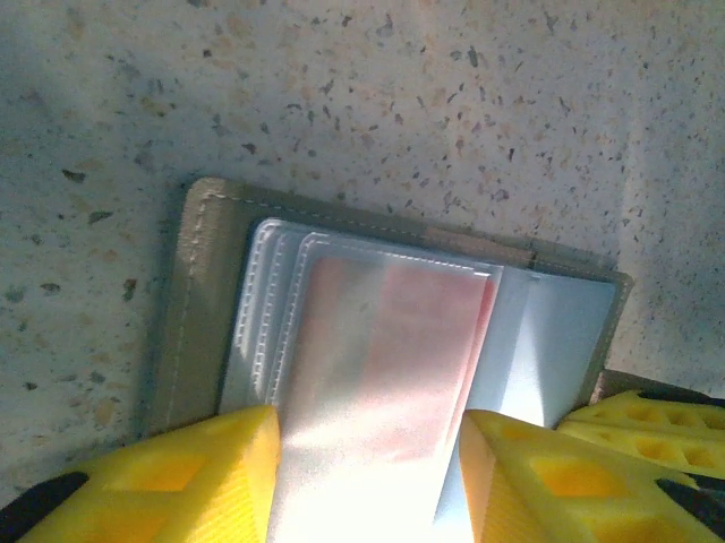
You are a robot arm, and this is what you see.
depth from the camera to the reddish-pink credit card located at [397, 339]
The z-distance from the camera to the reddish-pink credit card located at [397, 339] is 11 centimeters.
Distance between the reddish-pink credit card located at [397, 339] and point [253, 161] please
The Euclidean distance from the reddish-pink credit card located at [397, 339] to point [253, 161] measures 5 centimeters.
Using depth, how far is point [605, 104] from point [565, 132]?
A straight line from point [605, 104] to point [565, 132] would be 2 centimeters long.
